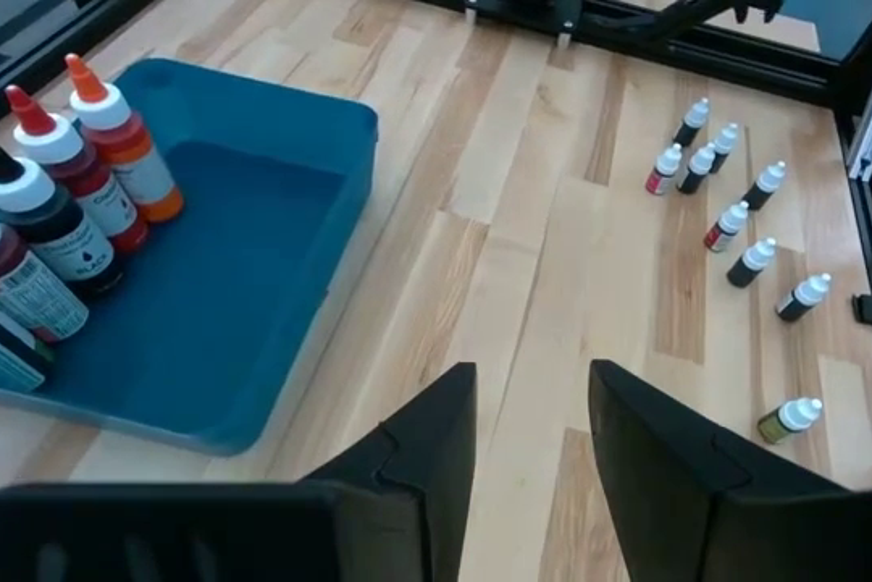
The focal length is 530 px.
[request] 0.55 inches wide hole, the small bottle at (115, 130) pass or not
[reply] no
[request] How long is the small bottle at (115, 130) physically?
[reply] 4.4 inches
